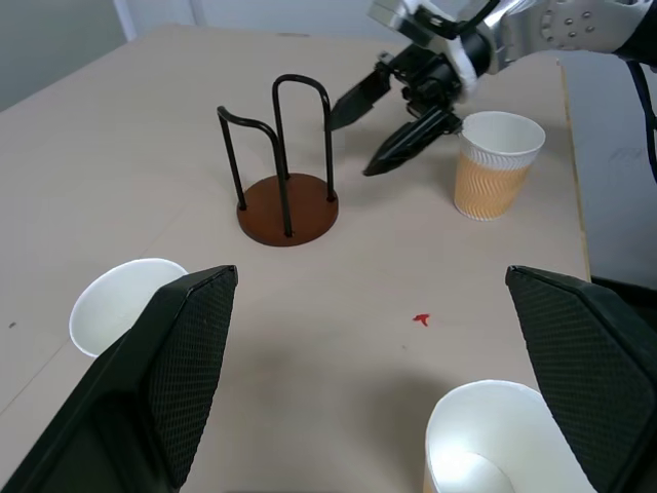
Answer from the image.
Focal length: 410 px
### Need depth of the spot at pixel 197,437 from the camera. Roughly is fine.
I'd estimate 0.08 m.

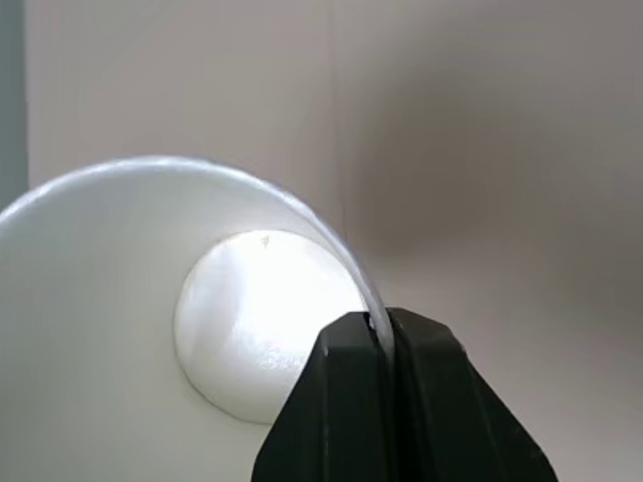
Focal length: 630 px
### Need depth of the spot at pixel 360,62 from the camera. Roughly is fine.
I'd estimate 0.28 m.

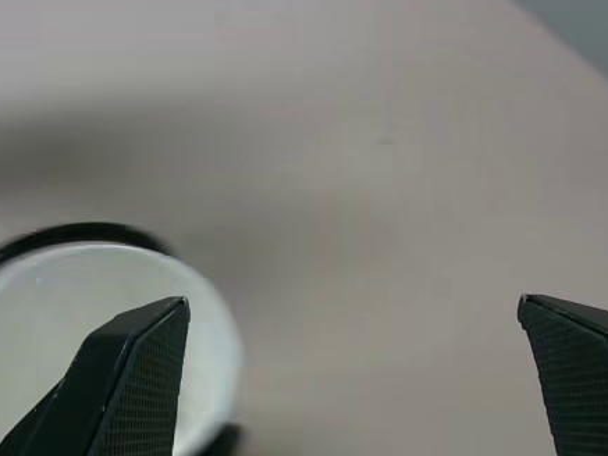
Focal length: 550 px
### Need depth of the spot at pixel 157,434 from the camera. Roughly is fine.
I'd estimate 0.08 m.

